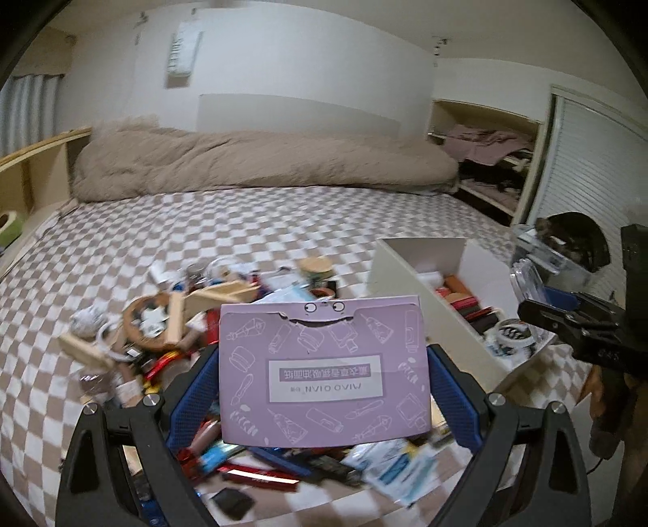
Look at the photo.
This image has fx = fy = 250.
| pixel (508, 187) range from camera | 1.059 m |
| distance from camera to pixel (266, 414) | 0.090 m |
| pixel (179, 438) vs pixel (218, 114) closest | Pixel (179, 438) |
| farther one between pixel (245, 116) and pixel (443, 312) | Pixel (245, 116) |
| pixel (256, 174) distance from lens | 0.897 m |
| Distance (pixel (508, 187), pixel (443, 312)) | 1.334 m |
